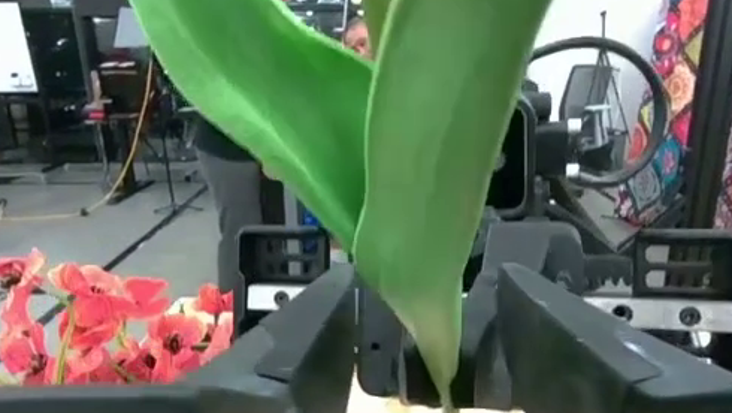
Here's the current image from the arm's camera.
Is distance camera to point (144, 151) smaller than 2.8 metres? Nope.
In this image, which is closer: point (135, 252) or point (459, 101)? Point (459, 101).
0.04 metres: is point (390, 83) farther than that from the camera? Yep.
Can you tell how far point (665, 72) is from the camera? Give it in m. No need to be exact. 3.1 metres.
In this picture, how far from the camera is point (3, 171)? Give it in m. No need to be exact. 4.9 metres.
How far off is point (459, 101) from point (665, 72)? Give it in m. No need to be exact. 3.7 metres.
